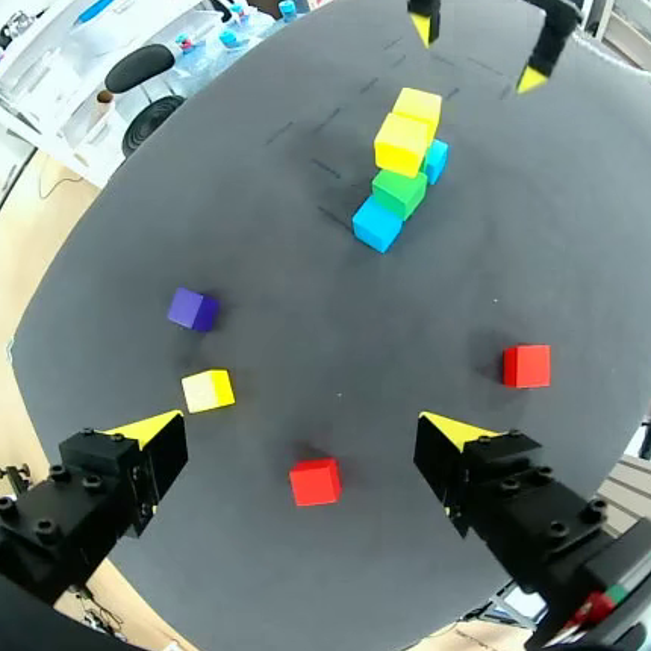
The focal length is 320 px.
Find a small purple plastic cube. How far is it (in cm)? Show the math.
Pixel: (191, 311)
Endpoints: (188, 329), (199, 293)
Apparent span = √((199 - 188)² + (329 - 293)²) = 38 px
Actual span ≈ 3.2 cm
Depth = focal length × actual span / apparent span = 320 × 3.2 / 38 = 26.9 cm
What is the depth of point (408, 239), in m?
0.257
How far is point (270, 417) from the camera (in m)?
0.255
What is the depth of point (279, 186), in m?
0.300
